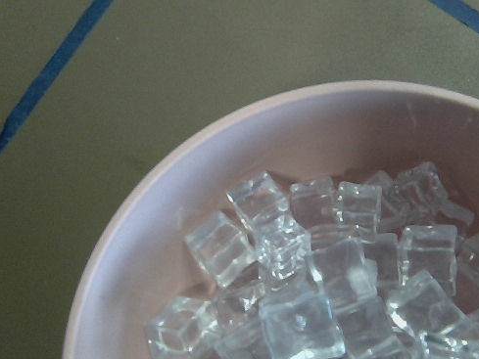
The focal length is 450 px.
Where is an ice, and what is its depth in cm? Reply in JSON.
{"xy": [221, 249], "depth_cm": 19.8}
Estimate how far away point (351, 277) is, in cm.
18.7
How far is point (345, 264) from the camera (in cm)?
18.7
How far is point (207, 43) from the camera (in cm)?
25.3
